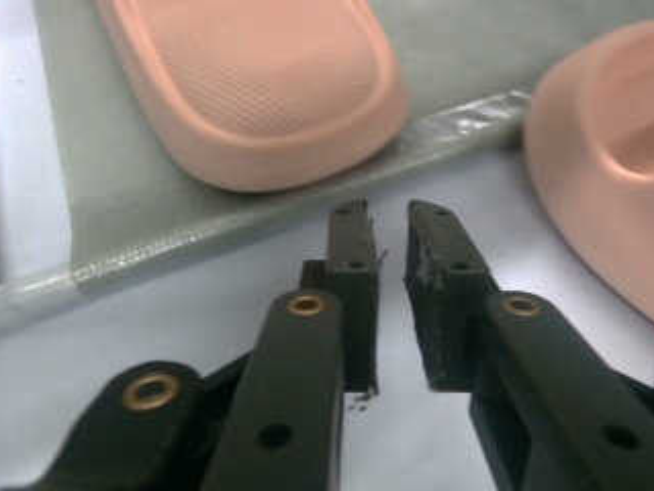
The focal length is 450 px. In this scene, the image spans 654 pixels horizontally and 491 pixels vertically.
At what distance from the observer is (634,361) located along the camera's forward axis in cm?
13.1

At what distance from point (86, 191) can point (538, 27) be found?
0.198 metres

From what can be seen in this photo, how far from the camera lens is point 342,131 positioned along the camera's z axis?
0.136 meters

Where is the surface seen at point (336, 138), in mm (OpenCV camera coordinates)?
(3, -33, 136)

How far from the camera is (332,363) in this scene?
0.208 feet

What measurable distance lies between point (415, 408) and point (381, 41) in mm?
118

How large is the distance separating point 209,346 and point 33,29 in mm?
159

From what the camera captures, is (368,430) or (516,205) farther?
(516,205)

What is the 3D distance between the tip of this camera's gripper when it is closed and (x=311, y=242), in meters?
0.046

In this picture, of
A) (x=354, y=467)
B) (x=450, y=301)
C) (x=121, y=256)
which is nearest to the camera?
(x=450, y=301)

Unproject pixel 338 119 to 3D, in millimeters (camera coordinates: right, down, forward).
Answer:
(4, -38, 135)

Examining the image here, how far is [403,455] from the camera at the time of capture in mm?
122

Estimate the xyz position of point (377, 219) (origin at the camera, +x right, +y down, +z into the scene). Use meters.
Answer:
(0.018, -0.009, 0.153)

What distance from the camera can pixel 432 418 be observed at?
0.125 metres

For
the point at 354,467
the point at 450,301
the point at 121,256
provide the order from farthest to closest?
the point at 121,256
the point at 354,467
the point at 450,301

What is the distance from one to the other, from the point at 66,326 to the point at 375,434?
9.7cm

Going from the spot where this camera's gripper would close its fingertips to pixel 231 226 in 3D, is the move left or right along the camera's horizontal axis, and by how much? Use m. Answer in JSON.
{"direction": "left", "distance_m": 0.049}

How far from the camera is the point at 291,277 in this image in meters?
0.144

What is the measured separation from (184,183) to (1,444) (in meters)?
0.090

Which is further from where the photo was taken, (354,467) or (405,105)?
(405,105)

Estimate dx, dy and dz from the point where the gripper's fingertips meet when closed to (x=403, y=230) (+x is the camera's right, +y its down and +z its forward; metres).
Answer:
(0.008, -0.007, 0.041)

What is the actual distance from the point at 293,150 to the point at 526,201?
0.282 ft

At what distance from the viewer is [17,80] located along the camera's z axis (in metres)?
0.181

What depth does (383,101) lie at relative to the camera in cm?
14.0

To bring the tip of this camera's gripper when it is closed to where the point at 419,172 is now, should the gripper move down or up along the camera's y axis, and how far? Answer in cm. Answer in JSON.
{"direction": "up", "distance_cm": 2.8}

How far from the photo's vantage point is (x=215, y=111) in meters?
0.135
